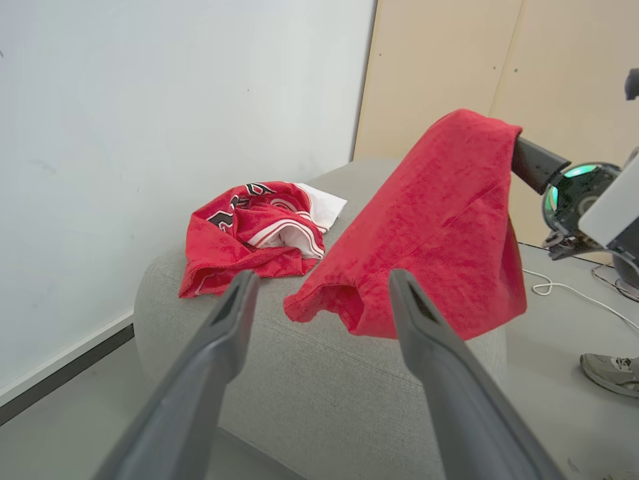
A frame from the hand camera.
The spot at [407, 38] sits 1.390 m from the camera.
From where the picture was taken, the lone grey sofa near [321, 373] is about 0.381 m away.
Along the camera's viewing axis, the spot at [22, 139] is 0.479 m out.
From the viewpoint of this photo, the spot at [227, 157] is 0.901 m away.
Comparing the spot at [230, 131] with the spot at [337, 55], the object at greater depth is the spot at [337, 55].
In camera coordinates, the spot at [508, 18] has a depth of 1.230 m.
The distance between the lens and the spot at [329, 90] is 1.306 m.
